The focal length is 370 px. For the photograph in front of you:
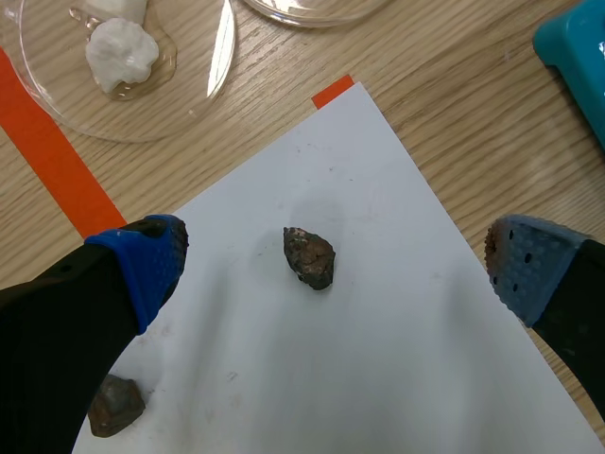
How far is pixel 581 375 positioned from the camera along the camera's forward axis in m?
0.08

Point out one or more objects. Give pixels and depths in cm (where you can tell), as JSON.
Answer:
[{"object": "clear dish", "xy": [203, 90]}, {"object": "small dark stone", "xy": [309, 258], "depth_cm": 14.2}]

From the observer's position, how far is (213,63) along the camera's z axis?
0.16m

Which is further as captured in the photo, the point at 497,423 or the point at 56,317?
the point at 497,423

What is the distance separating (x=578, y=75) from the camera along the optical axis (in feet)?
0.49

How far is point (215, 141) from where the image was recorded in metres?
0.16

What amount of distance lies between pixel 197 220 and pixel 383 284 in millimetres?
86

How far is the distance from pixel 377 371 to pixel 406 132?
10.6 centimetres

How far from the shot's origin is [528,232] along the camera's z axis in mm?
91

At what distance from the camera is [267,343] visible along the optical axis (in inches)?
6.49

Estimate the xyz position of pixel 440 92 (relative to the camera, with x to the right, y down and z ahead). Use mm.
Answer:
(58, -61, 159)

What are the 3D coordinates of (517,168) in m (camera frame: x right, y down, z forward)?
(0.093, -0.028, 0.162)

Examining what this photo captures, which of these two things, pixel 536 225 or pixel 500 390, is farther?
pixel 500 390

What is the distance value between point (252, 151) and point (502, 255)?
10.5 cm

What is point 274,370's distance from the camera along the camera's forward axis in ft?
0.54

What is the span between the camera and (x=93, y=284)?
0.248 ft

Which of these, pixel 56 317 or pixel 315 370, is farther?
pixel 315 370

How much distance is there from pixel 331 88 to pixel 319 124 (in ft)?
0.05
